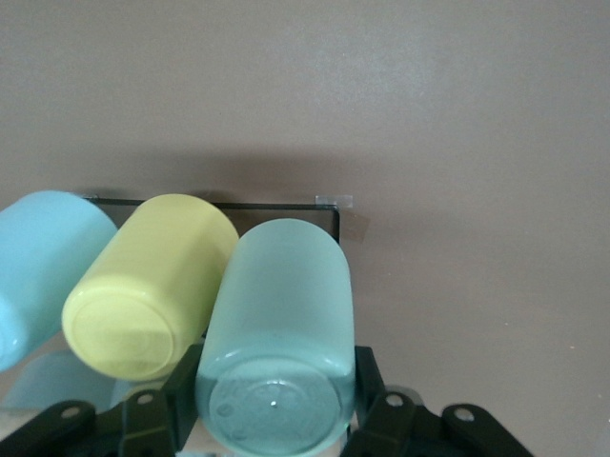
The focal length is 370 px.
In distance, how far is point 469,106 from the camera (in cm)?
28.0

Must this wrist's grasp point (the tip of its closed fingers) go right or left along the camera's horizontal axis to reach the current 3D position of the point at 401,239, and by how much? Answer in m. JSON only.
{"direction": "right", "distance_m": 0.091}

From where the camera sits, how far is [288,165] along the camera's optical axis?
0.970 ft

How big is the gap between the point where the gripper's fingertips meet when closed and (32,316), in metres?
0.115

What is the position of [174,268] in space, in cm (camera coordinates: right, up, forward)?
(-6.0, -1.7, 16.6)

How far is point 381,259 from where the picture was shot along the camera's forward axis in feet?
1.045

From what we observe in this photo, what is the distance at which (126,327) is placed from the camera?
154mm

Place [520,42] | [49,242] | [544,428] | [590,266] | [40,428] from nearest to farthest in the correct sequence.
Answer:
[40,428] < [49,242] < [520,42] < [590,266] < [544,428]

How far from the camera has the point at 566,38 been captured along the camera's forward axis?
264 millimetres

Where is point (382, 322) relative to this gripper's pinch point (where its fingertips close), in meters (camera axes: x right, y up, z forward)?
(0.080, -0.025, 0.173)

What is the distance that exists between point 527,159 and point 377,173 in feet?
0.390

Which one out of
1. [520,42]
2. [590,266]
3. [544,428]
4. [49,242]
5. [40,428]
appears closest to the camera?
[40,428]

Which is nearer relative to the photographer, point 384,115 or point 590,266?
point 384,115

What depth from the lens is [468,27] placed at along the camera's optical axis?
26.3 centimetres

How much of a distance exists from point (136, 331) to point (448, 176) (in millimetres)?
249

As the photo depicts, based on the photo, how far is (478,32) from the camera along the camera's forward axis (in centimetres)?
26.4

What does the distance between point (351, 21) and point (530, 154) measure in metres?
0.173

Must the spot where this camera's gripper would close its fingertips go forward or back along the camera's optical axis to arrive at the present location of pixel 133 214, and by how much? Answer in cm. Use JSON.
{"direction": "forward", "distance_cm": 3.7}

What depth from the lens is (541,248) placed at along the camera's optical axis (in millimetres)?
313

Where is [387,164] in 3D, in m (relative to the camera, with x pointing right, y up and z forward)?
(0.064, 0.052, 0.294)

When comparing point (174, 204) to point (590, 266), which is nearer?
point (174, 204)

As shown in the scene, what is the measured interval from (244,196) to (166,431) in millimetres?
225

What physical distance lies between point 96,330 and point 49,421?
2.24 inches

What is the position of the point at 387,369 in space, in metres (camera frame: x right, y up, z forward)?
(0.077, -0.134, 0.353)

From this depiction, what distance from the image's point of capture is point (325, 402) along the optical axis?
0.401ft

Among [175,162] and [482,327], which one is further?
[482,327]

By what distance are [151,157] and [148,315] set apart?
0.181 meters
